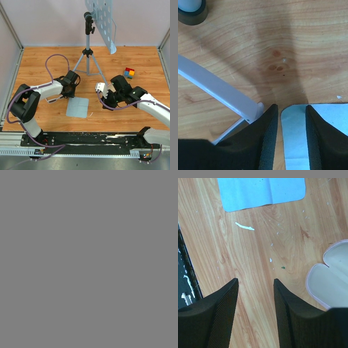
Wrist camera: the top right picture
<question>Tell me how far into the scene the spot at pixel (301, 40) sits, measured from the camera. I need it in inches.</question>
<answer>5.0 inches.</answer>
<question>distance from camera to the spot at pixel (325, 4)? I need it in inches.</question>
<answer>4.5 inches.</answer>
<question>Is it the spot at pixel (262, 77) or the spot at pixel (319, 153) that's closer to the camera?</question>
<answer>The spot at pixel (319, 153).</answer>
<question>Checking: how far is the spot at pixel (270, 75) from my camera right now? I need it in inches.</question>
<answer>5.6 inches.</answer>
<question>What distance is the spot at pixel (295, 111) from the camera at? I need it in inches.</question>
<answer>6.0 inches.</answer>
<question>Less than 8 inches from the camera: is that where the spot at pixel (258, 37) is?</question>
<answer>Yes.</answer>
